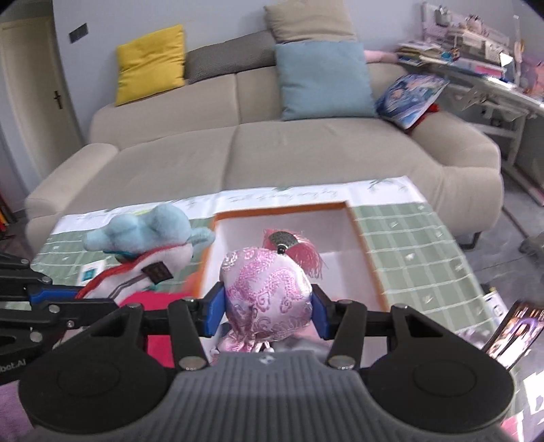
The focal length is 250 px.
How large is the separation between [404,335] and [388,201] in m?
0.549

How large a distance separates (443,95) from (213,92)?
47.76 inches

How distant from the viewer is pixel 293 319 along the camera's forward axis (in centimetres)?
13.2

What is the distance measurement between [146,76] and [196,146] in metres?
0.620

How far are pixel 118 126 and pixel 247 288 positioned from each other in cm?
148.1

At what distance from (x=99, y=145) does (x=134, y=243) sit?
1457 mm

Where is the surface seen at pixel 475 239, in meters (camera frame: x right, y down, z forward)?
(0.882, 0.042, 0.823)

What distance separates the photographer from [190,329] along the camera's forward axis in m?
0.076

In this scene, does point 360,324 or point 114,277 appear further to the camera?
point 114,277

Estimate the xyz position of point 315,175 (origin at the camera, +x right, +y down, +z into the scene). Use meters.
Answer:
(0.127, -0.147, 0.680)

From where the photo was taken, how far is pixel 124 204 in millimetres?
705

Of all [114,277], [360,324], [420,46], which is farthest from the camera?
[420,46]

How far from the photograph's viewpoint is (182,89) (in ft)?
3.661

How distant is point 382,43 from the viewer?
1054mm

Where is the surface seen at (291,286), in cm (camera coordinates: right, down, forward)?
(1.2, 3.0, 13.3)

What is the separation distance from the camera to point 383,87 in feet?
3.354

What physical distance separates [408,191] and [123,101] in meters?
1.437

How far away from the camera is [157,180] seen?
782 mm

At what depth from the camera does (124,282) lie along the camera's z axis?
130mm

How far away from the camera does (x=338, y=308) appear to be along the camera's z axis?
0.347ft

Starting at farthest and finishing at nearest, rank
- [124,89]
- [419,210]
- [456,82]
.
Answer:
[124,89], [456,82], [419,210]

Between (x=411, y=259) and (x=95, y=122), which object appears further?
(x=95, y=122)

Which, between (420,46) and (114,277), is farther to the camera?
(420,46)
